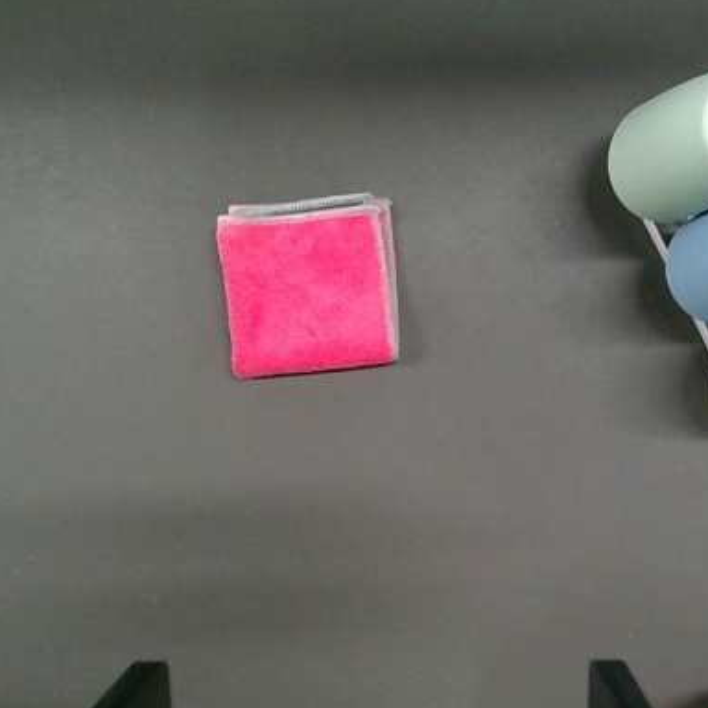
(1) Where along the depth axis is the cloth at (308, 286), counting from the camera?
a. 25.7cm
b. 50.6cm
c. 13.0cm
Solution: b.
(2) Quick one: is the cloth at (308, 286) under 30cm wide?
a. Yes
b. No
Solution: a.
